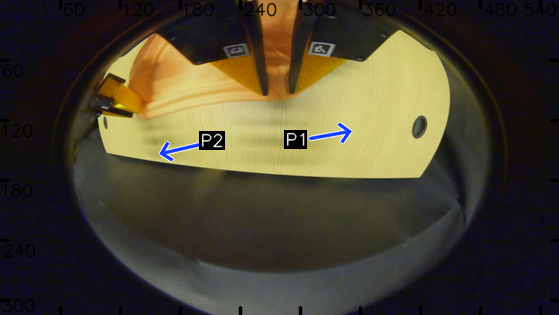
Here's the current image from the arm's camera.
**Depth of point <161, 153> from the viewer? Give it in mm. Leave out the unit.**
276

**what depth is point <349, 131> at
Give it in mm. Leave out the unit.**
225

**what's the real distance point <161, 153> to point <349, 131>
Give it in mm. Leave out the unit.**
446

